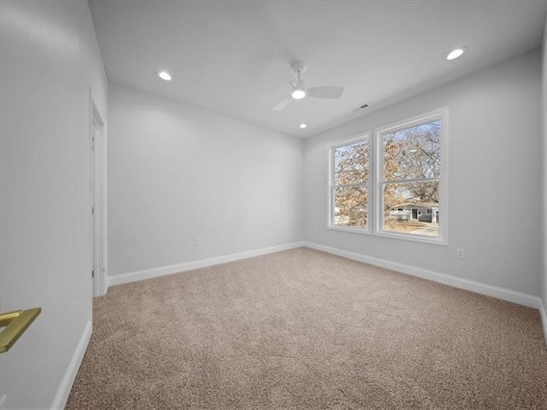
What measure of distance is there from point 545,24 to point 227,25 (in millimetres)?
2755

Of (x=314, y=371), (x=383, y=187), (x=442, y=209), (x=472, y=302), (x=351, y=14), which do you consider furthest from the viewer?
(x=383, y=187)

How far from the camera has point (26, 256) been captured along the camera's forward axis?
0.99 meters

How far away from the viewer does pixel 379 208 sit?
367cm

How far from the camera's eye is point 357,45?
2.19 meters

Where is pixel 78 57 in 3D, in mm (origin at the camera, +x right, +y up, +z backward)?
(-1362, 1039, -1622)

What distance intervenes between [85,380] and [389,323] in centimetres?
227

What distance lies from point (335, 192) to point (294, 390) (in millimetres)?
3728

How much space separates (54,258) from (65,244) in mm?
167

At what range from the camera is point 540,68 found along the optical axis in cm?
213

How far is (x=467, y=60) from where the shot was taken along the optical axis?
2349 mm

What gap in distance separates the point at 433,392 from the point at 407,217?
2548 millimetres

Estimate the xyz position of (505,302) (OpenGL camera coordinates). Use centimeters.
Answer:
(247, -104, -229)

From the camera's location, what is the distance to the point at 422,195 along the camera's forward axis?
319 centimetres

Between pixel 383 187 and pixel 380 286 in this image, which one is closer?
pixel 380 286

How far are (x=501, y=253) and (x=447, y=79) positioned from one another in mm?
2163

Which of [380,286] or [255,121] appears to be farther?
[255,121]

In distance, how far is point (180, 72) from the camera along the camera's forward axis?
270 cm

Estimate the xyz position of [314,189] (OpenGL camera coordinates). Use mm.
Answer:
(924, 358, -4941)

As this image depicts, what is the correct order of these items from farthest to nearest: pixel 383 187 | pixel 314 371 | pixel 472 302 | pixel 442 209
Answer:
pixel 383 187, pixel 442 209, pixel 472 302, pixel 314 371

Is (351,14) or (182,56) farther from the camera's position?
(182,56)

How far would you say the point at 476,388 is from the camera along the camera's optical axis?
51.1 inches

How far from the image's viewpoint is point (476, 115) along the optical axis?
2565 mm
